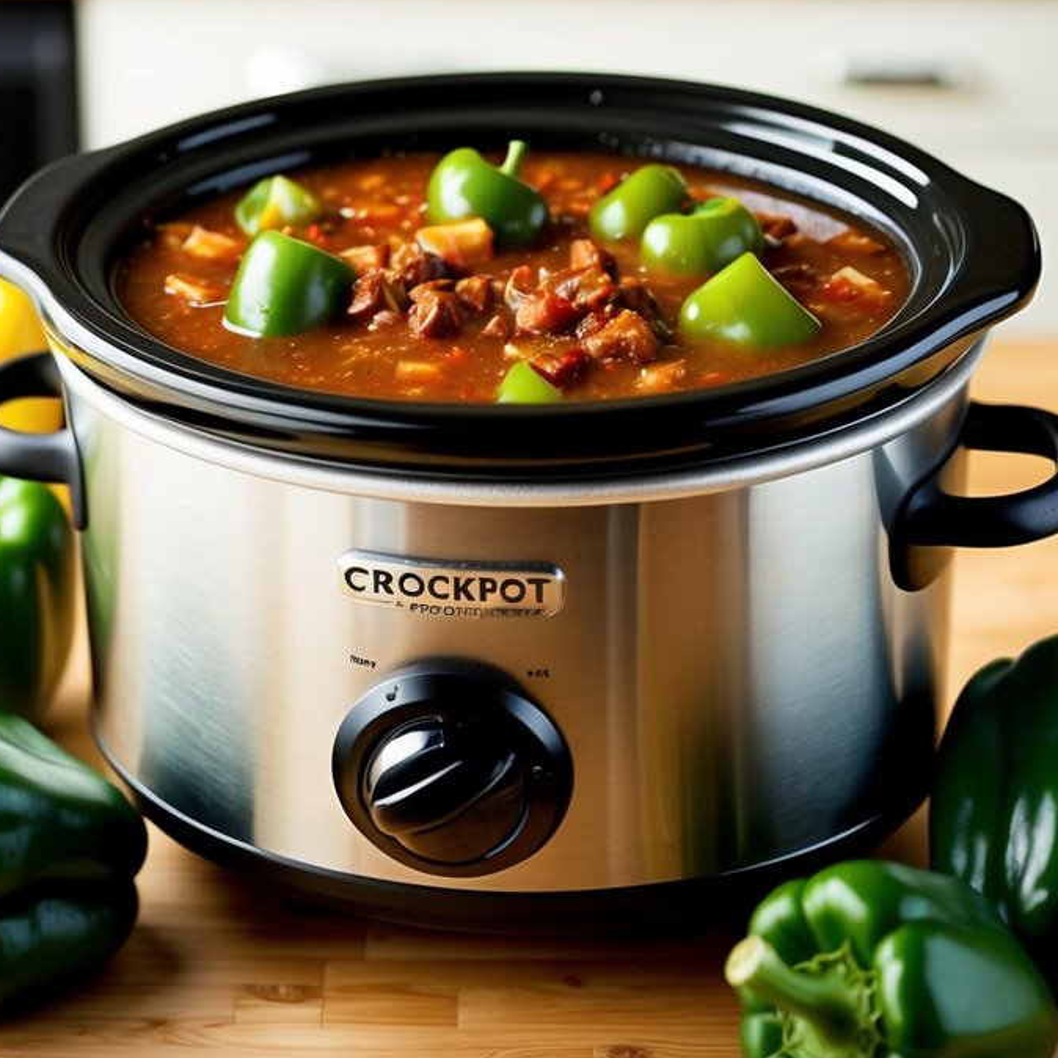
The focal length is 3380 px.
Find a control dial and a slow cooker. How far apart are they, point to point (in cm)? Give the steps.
Control dial: at (452, 771), depth ≈ 97.4 cm
Slow cooker: at (523, 540), depth ≈ 96.7 cm
Offset across the image ≈ 7.0 cm
Depth offset = 97.4 − 96.7 = 0.7 cm
Straight-line distance = √(offset across the image² + depth offset²) = √(7.0² + 0.7²) = 7.0 cm
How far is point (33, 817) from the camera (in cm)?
100.0
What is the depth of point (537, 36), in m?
2.031
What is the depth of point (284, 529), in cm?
98.7
